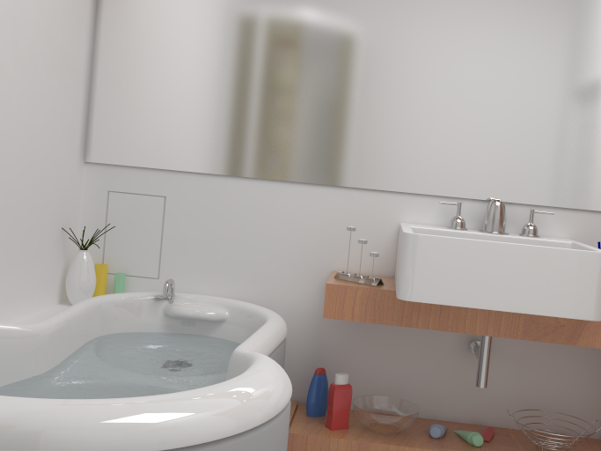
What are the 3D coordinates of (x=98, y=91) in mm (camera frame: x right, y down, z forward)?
(-804, -536, 3120)

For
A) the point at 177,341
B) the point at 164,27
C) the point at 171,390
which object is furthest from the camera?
the point at 164,27

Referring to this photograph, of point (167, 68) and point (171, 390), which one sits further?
point (167, 68)

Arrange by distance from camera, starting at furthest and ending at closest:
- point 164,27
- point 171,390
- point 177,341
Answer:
point 164,27 → point 177,341 → point 171,390

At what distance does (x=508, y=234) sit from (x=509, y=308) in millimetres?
492

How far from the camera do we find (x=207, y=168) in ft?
10.1

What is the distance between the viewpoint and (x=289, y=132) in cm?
305

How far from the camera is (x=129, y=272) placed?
10.4 ft

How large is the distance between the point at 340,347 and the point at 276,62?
1144mm

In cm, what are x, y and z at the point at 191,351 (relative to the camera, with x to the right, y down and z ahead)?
(-38, 43, 271)

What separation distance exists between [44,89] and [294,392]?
4.86ft

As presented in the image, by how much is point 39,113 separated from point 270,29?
36.7 inches

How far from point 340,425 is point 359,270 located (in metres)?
0.56

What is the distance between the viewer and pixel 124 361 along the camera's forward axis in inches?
98.8

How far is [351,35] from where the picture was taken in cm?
300

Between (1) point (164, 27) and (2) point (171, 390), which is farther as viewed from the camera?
(1) point (164, 27)

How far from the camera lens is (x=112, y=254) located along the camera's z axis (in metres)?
3.16

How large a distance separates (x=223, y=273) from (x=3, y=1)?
1.29 metres

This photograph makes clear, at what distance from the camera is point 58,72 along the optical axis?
111 inches

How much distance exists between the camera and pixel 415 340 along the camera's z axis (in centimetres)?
306

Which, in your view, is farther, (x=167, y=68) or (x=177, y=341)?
(x=167, y=68)

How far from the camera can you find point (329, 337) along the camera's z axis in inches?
122

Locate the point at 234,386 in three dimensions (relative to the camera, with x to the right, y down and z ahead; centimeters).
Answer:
(-13, 32, 157)
